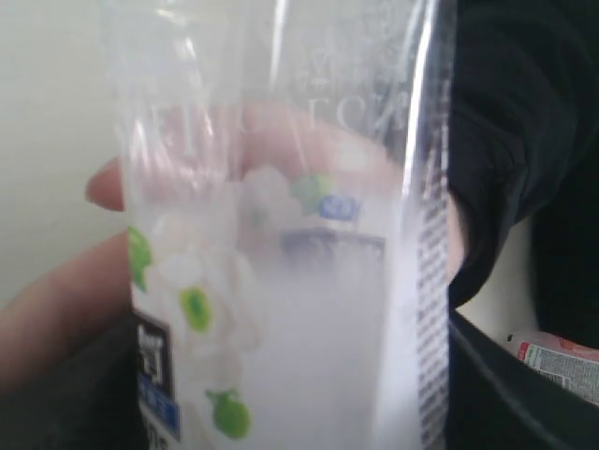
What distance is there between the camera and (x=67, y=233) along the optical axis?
0.670ft

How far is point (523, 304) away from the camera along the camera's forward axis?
19.35 inches

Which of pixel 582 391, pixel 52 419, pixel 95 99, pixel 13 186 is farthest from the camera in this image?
pixel 582 391

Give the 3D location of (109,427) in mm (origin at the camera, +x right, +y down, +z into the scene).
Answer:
(-25, 30, 62)

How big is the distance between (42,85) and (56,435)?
0.592 feet

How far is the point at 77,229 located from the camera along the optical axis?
20.6cm

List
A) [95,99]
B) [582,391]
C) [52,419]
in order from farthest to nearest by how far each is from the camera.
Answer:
[582,391] → [95,99] → [52,419]

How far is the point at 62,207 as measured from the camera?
203 millimetres

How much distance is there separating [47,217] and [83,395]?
0.15 m

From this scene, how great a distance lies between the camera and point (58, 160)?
7.97 inches

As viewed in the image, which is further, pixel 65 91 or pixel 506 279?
pixel 506 279

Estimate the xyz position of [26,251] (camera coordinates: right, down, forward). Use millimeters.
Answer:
(-113, 20, 194)

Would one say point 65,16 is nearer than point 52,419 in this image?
No

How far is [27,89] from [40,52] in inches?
0.69

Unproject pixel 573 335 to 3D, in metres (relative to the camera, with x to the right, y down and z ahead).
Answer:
(0.280, 0.133, 0.474)

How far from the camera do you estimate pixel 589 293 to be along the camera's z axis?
45.3 centimetres

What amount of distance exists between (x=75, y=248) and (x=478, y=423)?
186 mm

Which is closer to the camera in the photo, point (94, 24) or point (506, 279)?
point (94, 24)

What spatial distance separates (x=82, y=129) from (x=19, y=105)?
26 millimetres

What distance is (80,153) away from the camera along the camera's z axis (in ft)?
0.68

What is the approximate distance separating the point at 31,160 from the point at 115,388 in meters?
0.16

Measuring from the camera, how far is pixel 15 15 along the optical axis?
0.19 meters

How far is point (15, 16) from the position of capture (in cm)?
19.3
